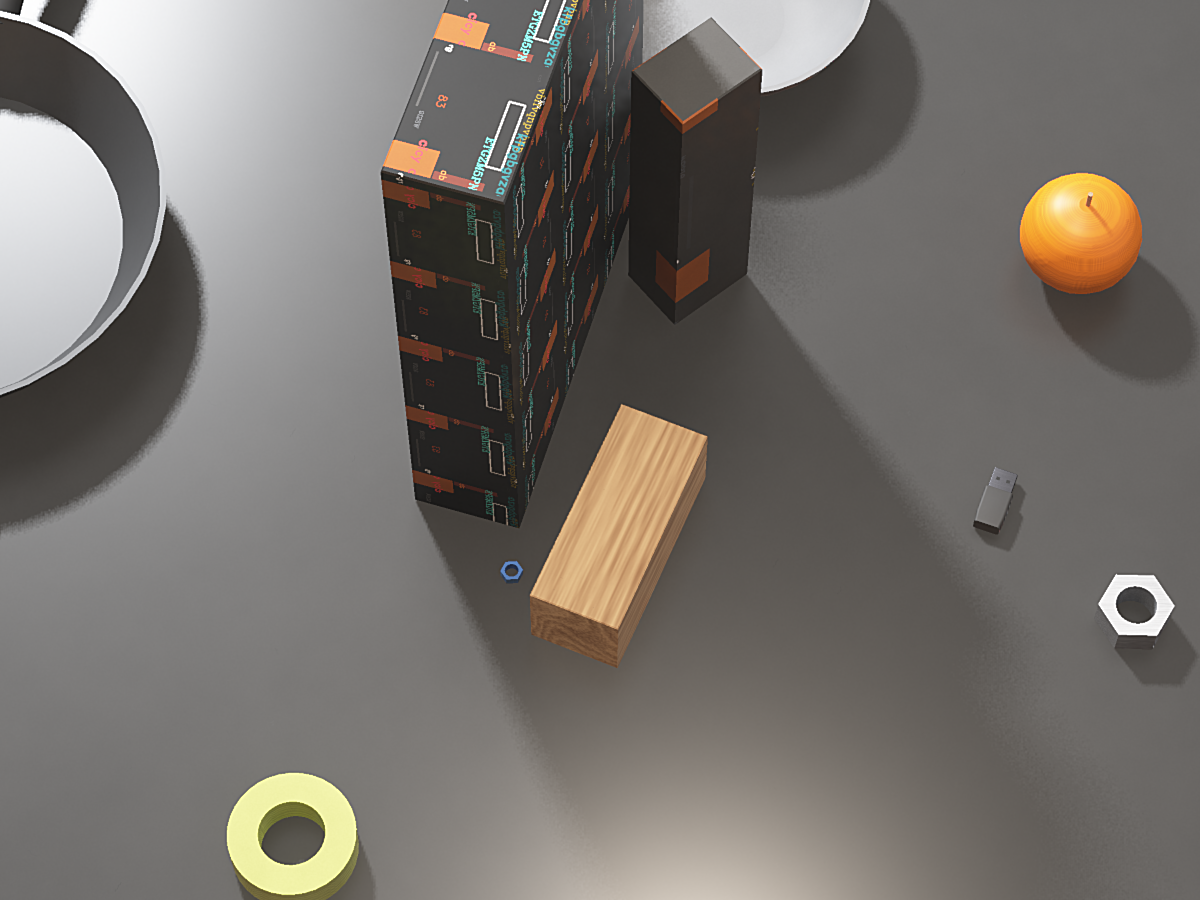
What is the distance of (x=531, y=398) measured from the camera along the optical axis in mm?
1645

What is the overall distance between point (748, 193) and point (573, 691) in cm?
26.1

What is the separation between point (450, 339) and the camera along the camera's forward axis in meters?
1.562

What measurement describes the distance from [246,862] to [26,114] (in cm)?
44.7

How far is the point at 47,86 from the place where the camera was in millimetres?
1816

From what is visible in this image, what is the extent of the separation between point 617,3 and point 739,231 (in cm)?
18.9

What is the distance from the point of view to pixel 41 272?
1.780m

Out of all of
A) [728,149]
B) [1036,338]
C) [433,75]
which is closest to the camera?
[433,75]

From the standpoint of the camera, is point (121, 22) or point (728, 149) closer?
point (728, 149)

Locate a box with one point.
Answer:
[505,233]

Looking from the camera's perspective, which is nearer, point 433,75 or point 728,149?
point 433,75

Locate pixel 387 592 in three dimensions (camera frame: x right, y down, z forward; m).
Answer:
(-0.105, 0.070, 1.701)

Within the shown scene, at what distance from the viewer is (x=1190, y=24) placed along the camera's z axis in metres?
1.855

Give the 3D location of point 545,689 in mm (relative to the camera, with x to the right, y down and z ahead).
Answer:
(-26, 116, 1677)

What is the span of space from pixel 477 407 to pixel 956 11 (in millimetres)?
412

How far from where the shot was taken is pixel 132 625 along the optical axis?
1693mm

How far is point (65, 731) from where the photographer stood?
1.667 m

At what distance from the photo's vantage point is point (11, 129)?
182.0cm
